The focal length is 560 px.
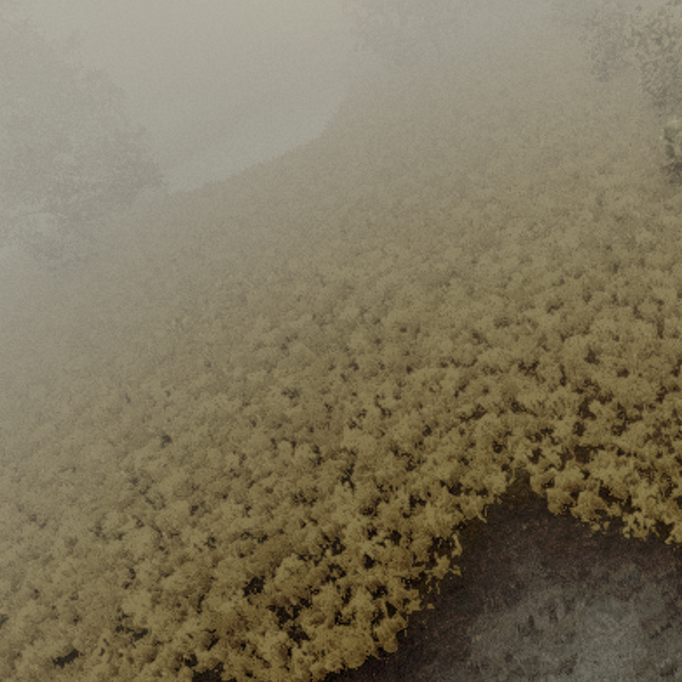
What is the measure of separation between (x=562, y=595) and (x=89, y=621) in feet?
29.5

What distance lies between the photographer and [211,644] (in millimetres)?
11321

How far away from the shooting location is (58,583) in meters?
14.4

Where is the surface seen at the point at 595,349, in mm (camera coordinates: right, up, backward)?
(5576, -178, -11679)

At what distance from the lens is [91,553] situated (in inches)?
576

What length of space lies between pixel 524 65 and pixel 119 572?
110ft

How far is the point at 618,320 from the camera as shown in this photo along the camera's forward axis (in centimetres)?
1215

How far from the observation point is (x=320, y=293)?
18981 millimetres

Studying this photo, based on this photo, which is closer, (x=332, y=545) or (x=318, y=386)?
(x=332, y=545)

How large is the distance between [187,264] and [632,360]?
23290 millimetres

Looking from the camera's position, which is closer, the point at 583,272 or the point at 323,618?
the point at 323,618

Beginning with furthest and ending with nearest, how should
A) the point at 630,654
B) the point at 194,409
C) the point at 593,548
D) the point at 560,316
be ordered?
1. the point at 194,409
2. the point at 560,316
3. the point at 593,548
4. the point at 630,654

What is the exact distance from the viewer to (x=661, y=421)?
975cm

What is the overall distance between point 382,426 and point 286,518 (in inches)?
109

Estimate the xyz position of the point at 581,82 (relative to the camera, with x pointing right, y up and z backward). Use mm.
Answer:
(11452, 12308, -23898)

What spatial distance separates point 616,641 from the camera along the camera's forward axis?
25.9 ft

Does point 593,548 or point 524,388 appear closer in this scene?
point 593,548

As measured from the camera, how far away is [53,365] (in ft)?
86.9

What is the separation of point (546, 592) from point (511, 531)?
1177 mm

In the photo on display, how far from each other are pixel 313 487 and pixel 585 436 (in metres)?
5.79

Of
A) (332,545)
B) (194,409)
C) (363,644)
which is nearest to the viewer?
(363,644)

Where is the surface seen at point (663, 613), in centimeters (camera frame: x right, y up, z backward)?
(449, -372, -777)
